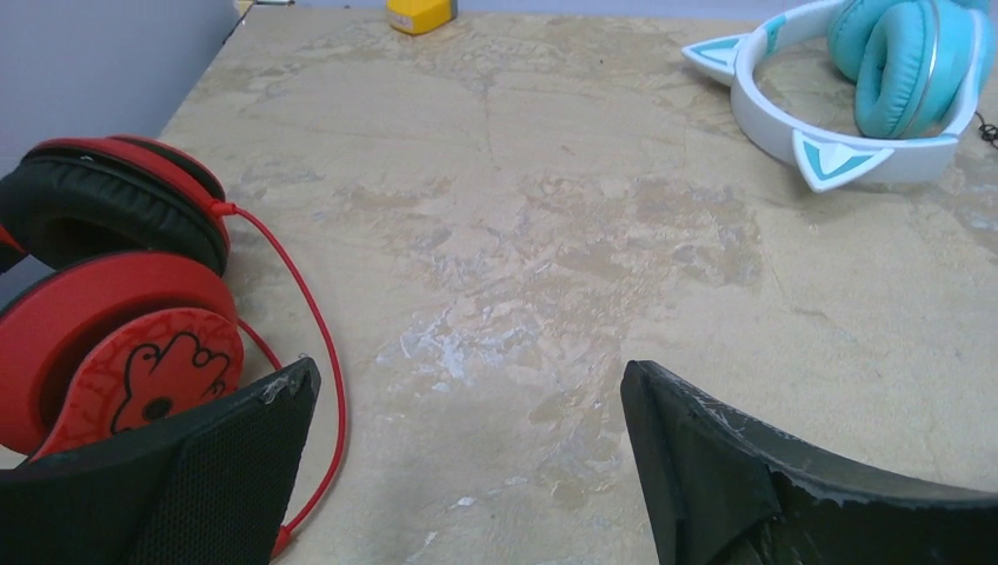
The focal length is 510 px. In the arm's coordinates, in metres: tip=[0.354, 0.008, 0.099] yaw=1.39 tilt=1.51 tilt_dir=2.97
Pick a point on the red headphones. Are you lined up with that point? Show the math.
Red headphones: pixel (122, 341)
Going straight down, the gripper lands at: (490, 473)
Offset right in the picture: about -0.120 m
Offset up in the picture: about 0.016 m
Picture right, in the arm's axes = (cos(yaw), sin(yaw)) = (cos(1.39), sin(1.39)) = (0.180, 0.984)
Picture up, in the arm's axes = (-sin(yaw), cos(yaw)) = (-0.984, 0.180)
Move = offset right * picture right + offset up * picture up = -0.120 * (0.180, 0.984) + 0.016 * (-0.984, 0.180) = (-0.037, -0.115) m
New position = tip + move = (0.354, 0.008) + (-0.037, -0.115) = (0.317, -0.107) m
Length of the move = sqrt((-0.037)^2 + (-0.115)^2) = 0.121 m
Lined up (within 0.02 m)? 0.121 >= 0.02, so no
